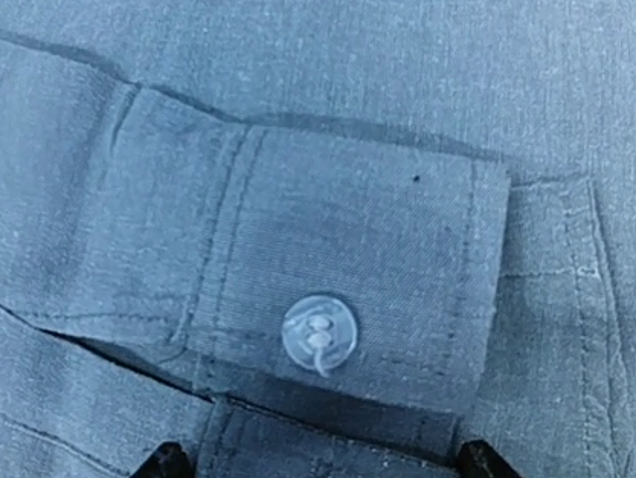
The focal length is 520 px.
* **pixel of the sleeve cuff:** <401, 216>
